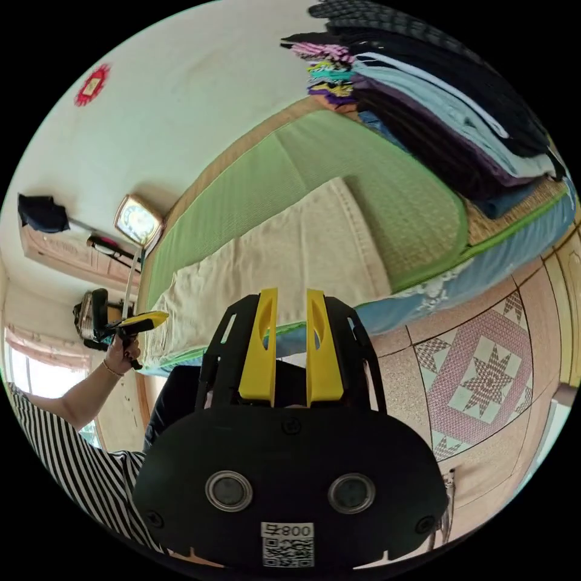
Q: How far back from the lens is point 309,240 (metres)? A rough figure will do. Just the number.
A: 0.27
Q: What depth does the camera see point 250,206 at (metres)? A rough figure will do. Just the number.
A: 0.39
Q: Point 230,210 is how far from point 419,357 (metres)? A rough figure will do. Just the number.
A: 0.85
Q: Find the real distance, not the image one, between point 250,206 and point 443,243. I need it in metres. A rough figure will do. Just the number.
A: 0.41
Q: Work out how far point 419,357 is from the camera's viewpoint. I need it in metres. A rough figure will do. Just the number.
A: 0.55
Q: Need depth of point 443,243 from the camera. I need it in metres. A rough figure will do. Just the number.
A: 0.17
